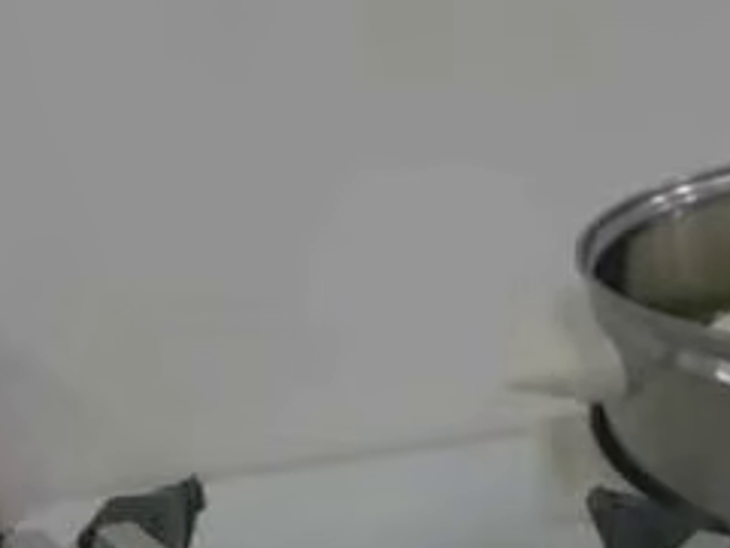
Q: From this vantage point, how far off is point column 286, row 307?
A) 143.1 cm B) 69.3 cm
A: B
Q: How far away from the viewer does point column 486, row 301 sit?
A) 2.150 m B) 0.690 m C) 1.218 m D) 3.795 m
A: B
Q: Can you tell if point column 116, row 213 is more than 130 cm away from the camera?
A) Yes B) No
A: B
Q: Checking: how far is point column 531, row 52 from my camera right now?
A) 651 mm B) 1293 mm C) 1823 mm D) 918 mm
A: A
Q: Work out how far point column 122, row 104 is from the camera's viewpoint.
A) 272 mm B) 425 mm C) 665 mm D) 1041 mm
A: C
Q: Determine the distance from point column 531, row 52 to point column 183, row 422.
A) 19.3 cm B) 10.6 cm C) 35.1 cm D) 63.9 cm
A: C
